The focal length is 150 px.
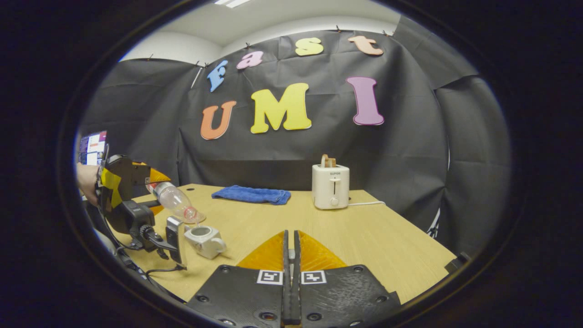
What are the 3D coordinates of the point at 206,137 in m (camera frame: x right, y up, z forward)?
(-0.627, 0.246, 0.892)

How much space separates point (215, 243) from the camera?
197 mm

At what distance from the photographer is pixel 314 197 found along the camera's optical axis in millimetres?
529

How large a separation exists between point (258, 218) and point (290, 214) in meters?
0.107

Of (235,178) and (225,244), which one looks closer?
(225,244)

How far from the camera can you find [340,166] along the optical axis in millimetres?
545

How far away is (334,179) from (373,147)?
312 millimetres

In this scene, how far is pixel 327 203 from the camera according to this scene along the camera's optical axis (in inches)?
18.85

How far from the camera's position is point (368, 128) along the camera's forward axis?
1.922 feet

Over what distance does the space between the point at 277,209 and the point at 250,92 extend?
821 mm

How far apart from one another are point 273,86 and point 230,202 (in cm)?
76.5

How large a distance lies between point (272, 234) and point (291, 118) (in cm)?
62.2

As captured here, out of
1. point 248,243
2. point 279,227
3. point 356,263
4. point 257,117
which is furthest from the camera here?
point 257,117

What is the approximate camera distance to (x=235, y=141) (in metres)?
0.826

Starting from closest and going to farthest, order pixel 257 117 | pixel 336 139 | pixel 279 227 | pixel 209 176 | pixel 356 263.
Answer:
pixel 356 263 → pixel 279 227 → pixel 336 139 → pixel 257 117 → pixel 209 176

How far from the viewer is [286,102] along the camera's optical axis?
0.726 m

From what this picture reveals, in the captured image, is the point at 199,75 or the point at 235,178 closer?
the point at 235,178

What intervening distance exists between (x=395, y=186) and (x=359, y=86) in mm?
576

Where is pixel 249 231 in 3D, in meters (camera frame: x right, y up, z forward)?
(-0.113, -0.187, 0.331)

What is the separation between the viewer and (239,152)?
0.814 metres

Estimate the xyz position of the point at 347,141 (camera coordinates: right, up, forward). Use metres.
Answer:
(0.253, 0.140, 0.636)

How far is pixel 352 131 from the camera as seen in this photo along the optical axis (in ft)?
2.029

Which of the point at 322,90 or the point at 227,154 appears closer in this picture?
the point at 322,90
